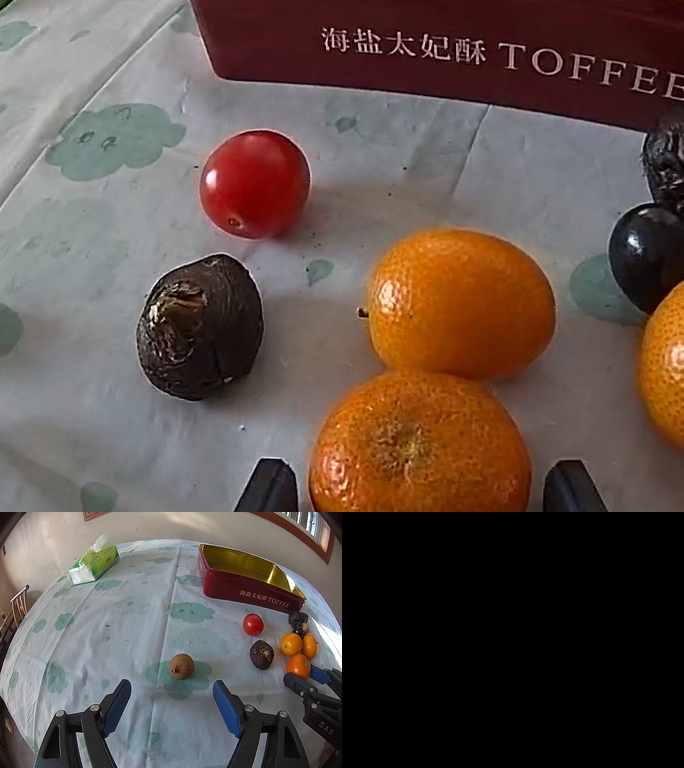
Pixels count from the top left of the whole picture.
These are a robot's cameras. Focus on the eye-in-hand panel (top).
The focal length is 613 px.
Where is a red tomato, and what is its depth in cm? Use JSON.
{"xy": [254, 185], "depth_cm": 15.4}
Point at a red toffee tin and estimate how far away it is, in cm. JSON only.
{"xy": [522, 64], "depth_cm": 17.5}
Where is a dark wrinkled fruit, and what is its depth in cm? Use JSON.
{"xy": [200, 326], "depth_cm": 13.4}
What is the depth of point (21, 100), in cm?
23.7
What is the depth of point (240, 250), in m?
0.170
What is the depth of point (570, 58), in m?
0.168
